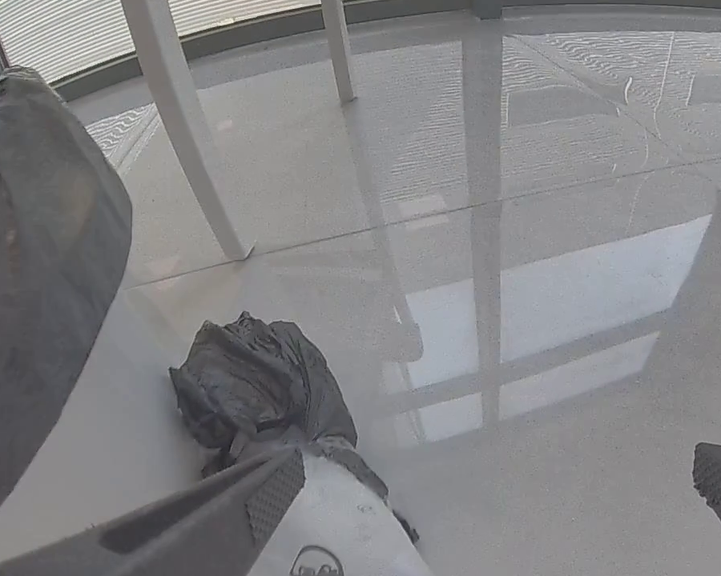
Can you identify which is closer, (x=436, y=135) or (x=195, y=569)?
(x=195, y=569)

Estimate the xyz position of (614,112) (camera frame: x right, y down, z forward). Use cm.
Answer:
(35.7, -25.7, 48.7)

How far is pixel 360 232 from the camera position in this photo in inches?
16.26

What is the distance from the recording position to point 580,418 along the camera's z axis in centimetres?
23.4

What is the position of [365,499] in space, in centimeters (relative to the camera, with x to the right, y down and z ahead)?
(-0.2, 9.4, 18.0)

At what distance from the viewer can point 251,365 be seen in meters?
0.215

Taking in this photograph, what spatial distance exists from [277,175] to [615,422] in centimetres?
46.0

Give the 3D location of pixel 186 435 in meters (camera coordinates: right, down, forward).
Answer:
(-0.099, 0.081, 0.230)

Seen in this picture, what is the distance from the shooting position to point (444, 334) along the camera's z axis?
30.8cm

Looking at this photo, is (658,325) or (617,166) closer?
(658,325)

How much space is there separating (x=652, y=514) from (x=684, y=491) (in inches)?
1.02

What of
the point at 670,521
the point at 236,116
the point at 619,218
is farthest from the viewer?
the point at 236,116

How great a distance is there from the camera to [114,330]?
0.191 m

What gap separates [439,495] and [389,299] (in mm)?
162

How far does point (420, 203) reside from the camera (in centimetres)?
42.4

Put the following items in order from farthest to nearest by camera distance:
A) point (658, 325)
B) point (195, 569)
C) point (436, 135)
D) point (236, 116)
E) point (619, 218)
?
point (236, 116)
point (436, 135)
point (619, 218)
point (658, 325)
point (195, 569)

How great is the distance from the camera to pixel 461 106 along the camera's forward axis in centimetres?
56.9

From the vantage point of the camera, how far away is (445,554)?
209 millimetres

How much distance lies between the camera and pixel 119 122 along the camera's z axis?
0.827m

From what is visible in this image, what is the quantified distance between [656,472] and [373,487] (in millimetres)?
166

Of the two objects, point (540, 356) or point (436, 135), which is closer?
point (540, 356)

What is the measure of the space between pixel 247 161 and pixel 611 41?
81.0cm

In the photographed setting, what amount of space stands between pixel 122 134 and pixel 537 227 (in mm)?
800
